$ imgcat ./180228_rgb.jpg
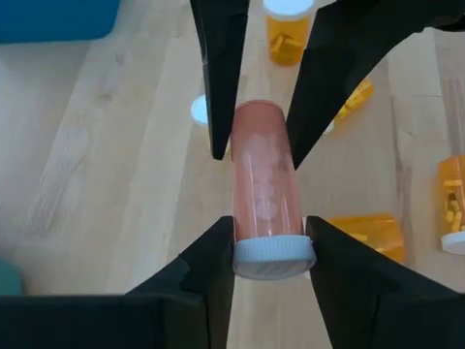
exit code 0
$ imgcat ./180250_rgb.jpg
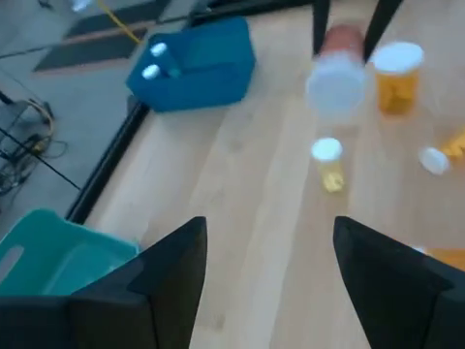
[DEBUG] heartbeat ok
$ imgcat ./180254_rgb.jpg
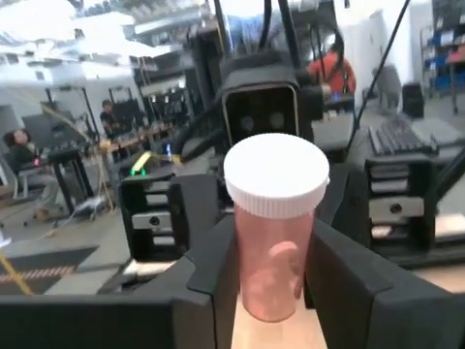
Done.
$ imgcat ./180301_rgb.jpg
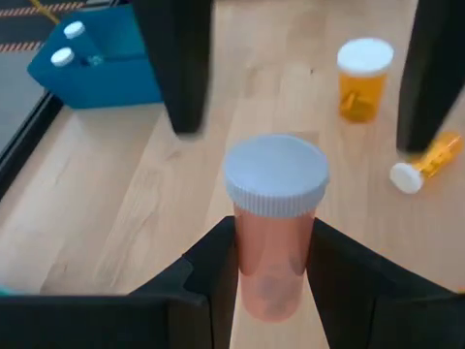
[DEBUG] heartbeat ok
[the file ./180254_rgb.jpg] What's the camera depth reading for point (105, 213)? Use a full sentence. The photo places point (105, 213) at a depth of 4.206 m.
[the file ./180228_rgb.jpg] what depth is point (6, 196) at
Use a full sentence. The estimated depth of point (6, 196) from the camera is 0.303 m.
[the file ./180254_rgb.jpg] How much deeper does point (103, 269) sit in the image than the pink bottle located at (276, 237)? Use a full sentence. From the viewpoint, point (103, 269) is farther than the pink bottle located at (276, 237) by approximately 2.569 m.
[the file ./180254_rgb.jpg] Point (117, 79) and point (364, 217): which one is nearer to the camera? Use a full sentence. Of point (364, 217) and point (117, 79), the one nearer the lens is point (364, 217).
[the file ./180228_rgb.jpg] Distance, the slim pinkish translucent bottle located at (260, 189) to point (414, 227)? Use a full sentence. As the crow flies, the slim pinkish translucent bottle located at (260, 189) to point (414, 227) is 0.205 m.
